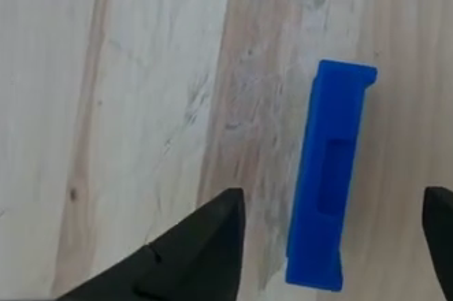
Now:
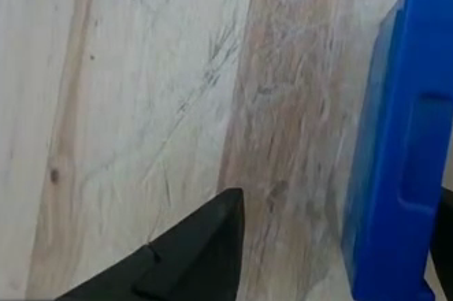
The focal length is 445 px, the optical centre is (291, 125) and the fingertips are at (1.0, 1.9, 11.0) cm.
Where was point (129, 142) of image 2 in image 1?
[129, 168]
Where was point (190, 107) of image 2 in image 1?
[175, 140]
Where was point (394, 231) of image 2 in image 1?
[315, 234]
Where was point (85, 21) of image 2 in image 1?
[94, 75]
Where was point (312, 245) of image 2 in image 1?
[270, 243]
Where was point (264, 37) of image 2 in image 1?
[230, 86]
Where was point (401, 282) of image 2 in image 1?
[321, 269]
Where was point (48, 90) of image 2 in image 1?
[67, 129]
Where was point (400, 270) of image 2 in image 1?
[320, 261]
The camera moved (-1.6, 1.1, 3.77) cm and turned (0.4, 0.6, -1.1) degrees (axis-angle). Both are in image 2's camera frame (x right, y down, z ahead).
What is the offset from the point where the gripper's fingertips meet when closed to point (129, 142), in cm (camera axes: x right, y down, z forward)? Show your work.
Same point in image 1: (129, 168)
Lens distortion: small
Corrected for the turn = (129, 168) rotated by (-0.4, -0.6, 1.1) degrees = (123, 168)
Disparity in y = 168 − 142 = 26 px
Pixels from centre = 168 − 125 = 43 px
Depth = (focal length × move down − pixels from centre × move ahead) ÷ disparity = (445 × 1.1 − 43 × 3.77) ÷ 26 = (489.5 − 162.11) ÷ 26 = 327.39 ÷ 26 = 12.6 cm
Right of the camera = (x − centre x) × depth ÷ focal length = (129 − 291) × 12.6 ÷ 445 = -4.6 cm
Down from the camera = (y − centre y) × depth ÷ focal length = (142 − 125) × 12.6 ÷ 445 = 0.5 cm
From the fingertips = (right, down, depth) − fingertips = (-4.6, 0.5, 12.6) − (1.0, 1.9, 11.0) = (-5.6, -1.4, 1.6) cm
Between the fingers? no
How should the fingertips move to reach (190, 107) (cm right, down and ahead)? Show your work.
Same point in image 1: (175, 140)
Lens distortion: small
Corrected for the turn = (175, 140) rotated by (-0.4, -0.6, 1.1) degrees = (170, 141)
Disparity in y = 141 − 107 = 34 px
Pixels from centre = 141 − 125 = 16 px
Depth = (focal length × move down − pixels from centre × move ahead) ÷ disparity = (445 × 1.1 − 16 × 3.77) ÷ 34 = (489.5 − 60.32) ÷ 34 = 429.18 ÷ 34 = 12.6 cm
Right of the camera = (x − centre x) × depth ÷ focal length = (190 − 291) × 12.6 ÷ 445 = -2.9 cm
Down from the camera = (y − centre y) × depth ÷ focal length = (107 − 125) × 12.6 ÷ 445 = -0.5 cm
From the fingertips = (right, down, depth) − fingertips = (-2.9, -0.5, 12.6) − (1.0, 1.9, 11.0) = (-3.9, -2.4, 1.6) cm
Between the fingers? no
